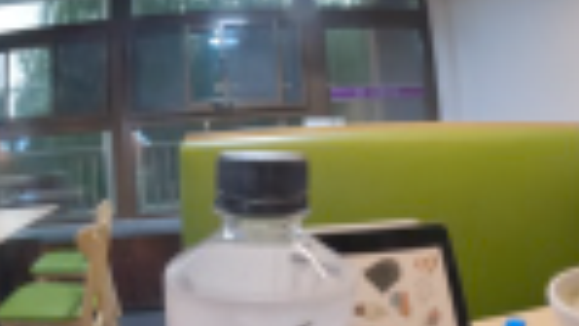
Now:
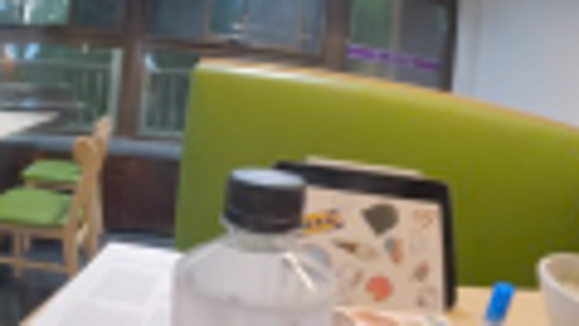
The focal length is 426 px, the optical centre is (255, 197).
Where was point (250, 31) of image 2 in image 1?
[232, 92]
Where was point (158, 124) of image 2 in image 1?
[158, 198]
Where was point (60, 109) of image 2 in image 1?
[59, 200]
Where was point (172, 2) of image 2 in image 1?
[151, 76]
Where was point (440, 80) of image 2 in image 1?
[426, 103]
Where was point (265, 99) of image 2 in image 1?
hidden
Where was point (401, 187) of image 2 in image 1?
[399, 238]
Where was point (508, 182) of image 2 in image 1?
[509, 196]
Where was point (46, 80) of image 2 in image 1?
[41, 169]
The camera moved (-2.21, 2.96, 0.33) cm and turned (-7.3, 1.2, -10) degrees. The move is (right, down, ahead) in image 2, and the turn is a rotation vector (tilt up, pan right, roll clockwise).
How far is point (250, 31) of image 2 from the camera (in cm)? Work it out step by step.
Same point in image 1: (232, 92)
Lens distortion: too large to triangulate
Depth ≈ 275.6 cm
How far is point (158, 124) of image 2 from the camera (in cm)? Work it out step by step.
Same point in image 1: (158, 198)
Lens distortion: small
With the camera's turn undone = (158, 198) rotated by (7.3, -1.2, 10) degrees = (154, 126)
Disparity in x = 154 - 158 = -4 px, too small to triangulate
Depth ≈ 289.0 cm
